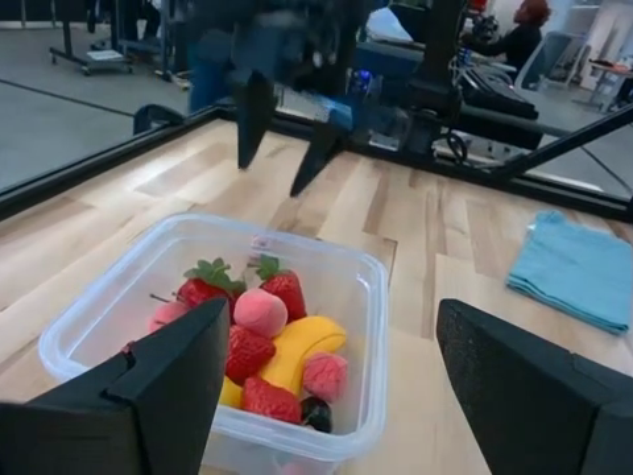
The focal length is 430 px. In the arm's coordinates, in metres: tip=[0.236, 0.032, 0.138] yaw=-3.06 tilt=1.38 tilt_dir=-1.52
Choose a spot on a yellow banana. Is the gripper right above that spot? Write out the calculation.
Yellow banana: at (303, 346)
Spot straight below the gripper: below the image
Gap right in the image ~ 0.016 m
Gap up in the image ~ 0.136 m
Image right, in the arm's axes = (cos(yaw), sin(yaw)) = (cos(-3.06), sin(-3.06)) = (-0.997, -0.082)
Image up, in the arm's axes = (-sin(yaw), cos(yaw)) = (0.082, -0.997)
Move = gap right * image right + gap up * image up = 0.016 * (-0.997, -0.082) + 0.136 * (0.082, -0.997) = (-0.005, -0.137) m
New position = tip + move = (0.236, 0.032) + (-0.005, -0.137) = (0.231, -0.105) m
Distance to move = sqrt((-0.005)**2 + (-0.137)**2) = 0.137 m
Lined up (within 0.02 m)? 0.137 >= 0.02, so no
